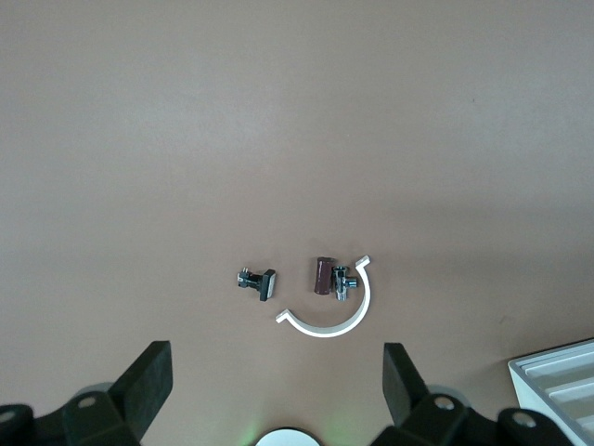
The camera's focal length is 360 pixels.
Q1. how far apart the spot at 137,285 and the spot at 450,416
Report lengths in m. Roughly is fine.
A1. 0.67

Q2. Determine whether the spot at 137,285 is positioned at a distance of less than 0.52 metres from the camera. Return a boolean.
A2. False

Q3. Depth of the spot at 181,403 minus depth of the spot at 177,95 (m)? Roughly is fine.
A3. 0.11

Q4. Along the viewing direction, how far away is the spot at 44,373 (m)? Roughly is fine.
A4. 0.72

Q5. does the spot at 450,416 sit closer to the lens than the spot at 147,409 does
Return a boolean.
A5. True

Q6. How far is the spot at 389,331 from where the picture was taken (m)? Roughly is fine.
A6. 0.66

